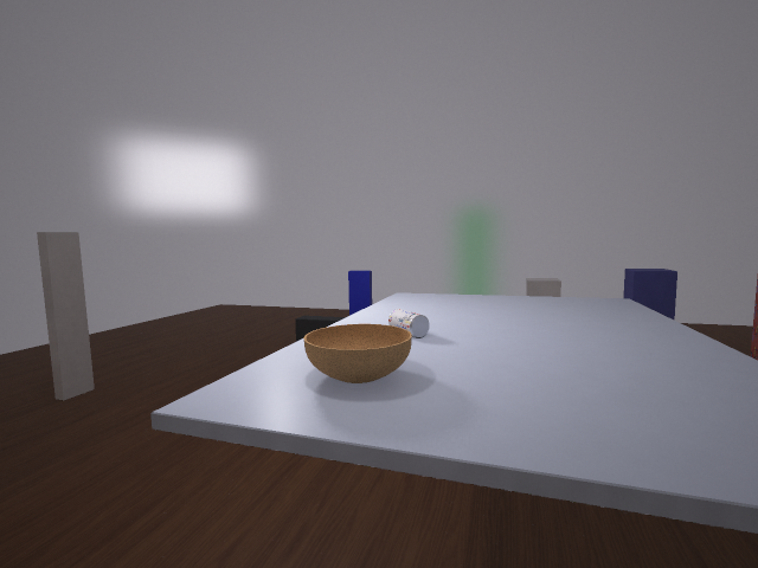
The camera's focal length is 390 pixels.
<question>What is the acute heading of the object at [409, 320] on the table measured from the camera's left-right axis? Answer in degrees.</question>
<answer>61</answer>
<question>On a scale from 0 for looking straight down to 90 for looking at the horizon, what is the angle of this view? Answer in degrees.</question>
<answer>84</answer>
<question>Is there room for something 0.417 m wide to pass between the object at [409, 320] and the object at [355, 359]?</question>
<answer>No</answer>
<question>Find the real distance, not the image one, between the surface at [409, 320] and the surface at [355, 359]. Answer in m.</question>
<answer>0.410</answer>
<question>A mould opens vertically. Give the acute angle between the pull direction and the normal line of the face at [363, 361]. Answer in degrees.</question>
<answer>78</answer>
